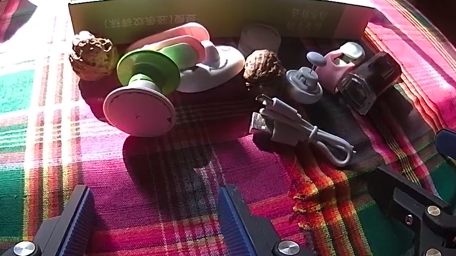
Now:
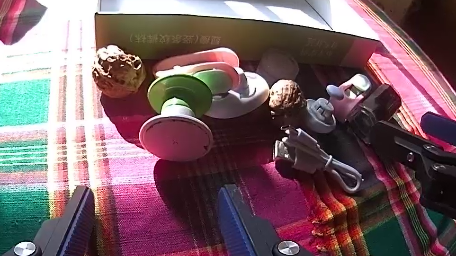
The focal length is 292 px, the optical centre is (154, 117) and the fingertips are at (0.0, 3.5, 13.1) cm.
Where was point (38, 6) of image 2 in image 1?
[30, 6]
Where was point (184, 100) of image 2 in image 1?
[148, 75]
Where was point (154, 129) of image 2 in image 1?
[115, 103]
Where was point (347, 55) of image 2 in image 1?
[339, 25]
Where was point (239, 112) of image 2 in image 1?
[210, 85]
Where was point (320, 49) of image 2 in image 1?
[307, 20]
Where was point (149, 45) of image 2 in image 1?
[124, 29]
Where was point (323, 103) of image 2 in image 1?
[305, 72]
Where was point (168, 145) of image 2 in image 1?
[131, 119]
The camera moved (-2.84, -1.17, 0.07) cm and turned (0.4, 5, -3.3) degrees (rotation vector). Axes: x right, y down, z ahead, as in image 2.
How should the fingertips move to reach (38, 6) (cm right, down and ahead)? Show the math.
In image 1: (30, 6)
Lens distortion: too large to triangulate
Depth ~ 22.9 cm
Right of the camera ~ -10.2 cm
Down from the camera ~ -9.7 cm
Offset = (right, down, depth) - fingertips = (-10.2, -9.7, 22.9) - (0.0, 3.5, 13.1) = (-10.2, -13.2, 9.8) cm
Between the fingers? no
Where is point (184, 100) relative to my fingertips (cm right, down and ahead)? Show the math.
In image 1: (148, 75)
Lens distortion: small
Without the rotation = (148, 75) rotated by (-0.4, -5, 3.3) degrees = (125, 76)
Parallax in x = 125 - 184 = -59 px
Pixels from centre = 125 - 154 = -29 px
Depth = (focal length * move right - pixels from centre * move ahead) / parallax = (292 * (-2.84) - (-29) * 0.07) / (-59) = (-829.28 - (-2.03)) / (-59) = -827.25 / (-59) = 14.0 cm
Right of the camera = (x - centre x) * depth / focal length = (184 - 154) * 14.0 / 292 = 1.4 cm
Down from the camera = (y - centre y) * depth / focal length = (100 - 117) * 14.0 / 292 = -0.8 cm
Offset = (right, down, depth) - fingertips = (1.4, -0.8, 14.0) - (0.0, 3.5, 13.1) = (1.4, -4.3, 0.9) cm
Between the fingers? no
